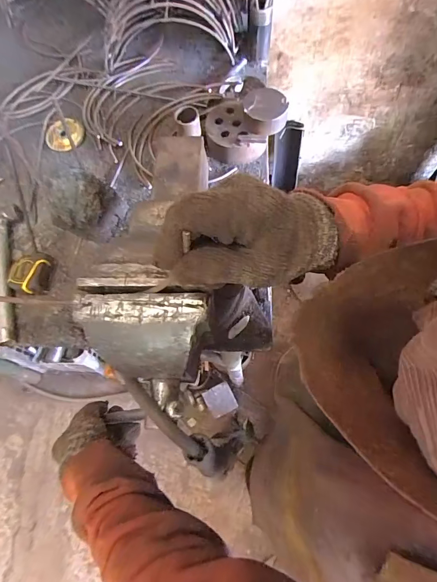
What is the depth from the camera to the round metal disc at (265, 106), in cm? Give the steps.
Edges: (242, 104), (288, 104)
Real size across the line of sight ≈ 7.5 cm
Size in pixels = 288 - 242 = 46 px
Focal length ≈ 350 px
Distance from the camera = focal length · real size / size in pixels = 350 · 7.5 / 46 = 57.1 cm
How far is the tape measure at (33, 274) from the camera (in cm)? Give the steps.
Edges: (8, 274), (52, 274)
Real size across the line of sight ≈ 6.8 cm
Size in pixels = 52 - 8 = 44 px
Distance from the camera = focal length · real size / size in pixels = 350 · 6.8 / 44 = 54.1 cm
